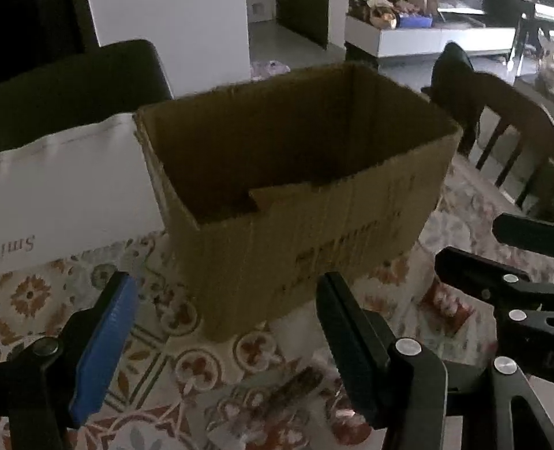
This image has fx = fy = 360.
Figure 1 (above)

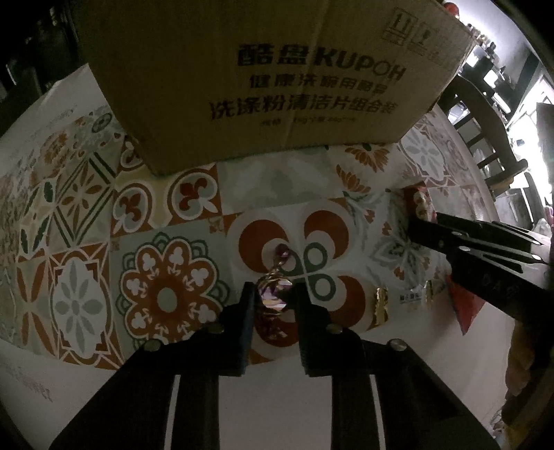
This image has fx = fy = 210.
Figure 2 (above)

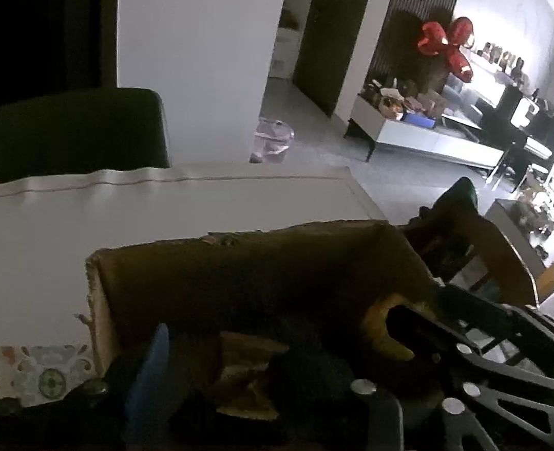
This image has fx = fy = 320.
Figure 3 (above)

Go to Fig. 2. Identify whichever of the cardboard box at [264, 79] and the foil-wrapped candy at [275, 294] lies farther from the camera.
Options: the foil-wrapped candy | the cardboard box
the foil-wrapped candy
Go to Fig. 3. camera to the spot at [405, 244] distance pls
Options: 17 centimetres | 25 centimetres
25 centimetres
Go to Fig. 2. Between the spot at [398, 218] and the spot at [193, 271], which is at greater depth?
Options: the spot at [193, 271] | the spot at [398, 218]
the spot at [398, 218]
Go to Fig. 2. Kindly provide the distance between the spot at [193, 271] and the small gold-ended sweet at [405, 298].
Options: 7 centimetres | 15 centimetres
15 centimetres
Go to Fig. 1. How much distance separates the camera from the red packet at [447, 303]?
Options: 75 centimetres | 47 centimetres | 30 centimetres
30 centimetres
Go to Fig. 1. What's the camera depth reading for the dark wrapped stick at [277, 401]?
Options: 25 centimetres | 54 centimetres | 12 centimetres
25 centimetres
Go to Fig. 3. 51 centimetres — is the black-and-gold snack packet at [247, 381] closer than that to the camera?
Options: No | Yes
Yes
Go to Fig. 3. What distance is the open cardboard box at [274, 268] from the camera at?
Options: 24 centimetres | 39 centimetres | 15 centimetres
24 centimetres
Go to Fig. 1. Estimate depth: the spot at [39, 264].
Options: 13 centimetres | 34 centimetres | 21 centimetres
34 centimetres
